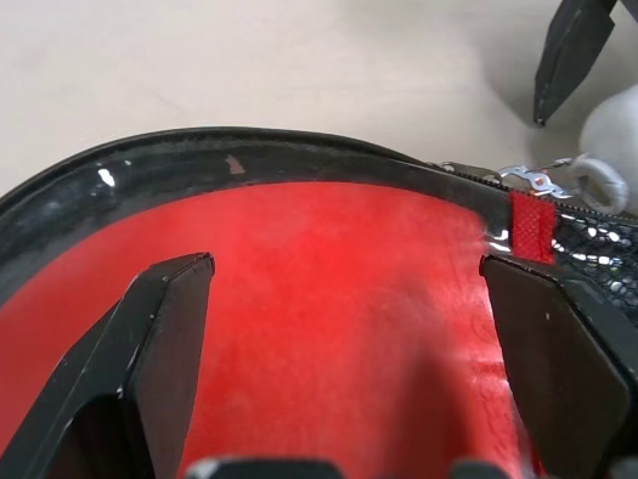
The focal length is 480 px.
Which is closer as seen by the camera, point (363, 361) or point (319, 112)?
point (363, 361)

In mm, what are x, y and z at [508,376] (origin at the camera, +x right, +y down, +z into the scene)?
(36, 26, 92)

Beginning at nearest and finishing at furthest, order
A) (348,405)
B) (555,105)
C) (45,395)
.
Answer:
(45,395), (348,405), (555,105)

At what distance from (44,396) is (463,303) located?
88mm

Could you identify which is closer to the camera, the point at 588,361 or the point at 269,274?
the point at 588,361

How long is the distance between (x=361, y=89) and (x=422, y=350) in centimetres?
14.2

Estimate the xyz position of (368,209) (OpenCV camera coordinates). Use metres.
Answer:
(0.013, -0.008, 0.131)

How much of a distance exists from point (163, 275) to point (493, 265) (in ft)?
0.23

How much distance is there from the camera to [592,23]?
0.18 meters

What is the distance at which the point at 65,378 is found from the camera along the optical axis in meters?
0.06

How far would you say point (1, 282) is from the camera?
0.408ft

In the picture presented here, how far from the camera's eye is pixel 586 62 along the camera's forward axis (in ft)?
0.62

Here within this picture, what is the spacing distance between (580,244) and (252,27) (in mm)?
193

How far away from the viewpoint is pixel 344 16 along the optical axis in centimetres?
24.7

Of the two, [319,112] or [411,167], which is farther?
[319,112]

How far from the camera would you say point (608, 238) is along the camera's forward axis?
12.4 cm

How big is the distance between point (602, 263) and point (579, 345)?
6.7 cm

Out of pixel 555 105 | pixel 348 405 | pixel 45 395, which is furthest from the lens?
pixel 555 105

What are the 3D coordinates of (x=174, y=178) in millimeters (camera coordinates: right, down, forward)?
(-43, -18, 141)

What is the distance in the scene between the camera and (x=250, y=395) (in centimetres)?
10.6

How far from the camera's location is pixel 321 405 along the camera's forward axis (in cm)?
10.5

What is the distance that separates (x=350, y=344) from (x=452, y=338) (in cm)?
2.3

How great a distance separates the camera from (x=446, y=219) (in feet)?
0.42
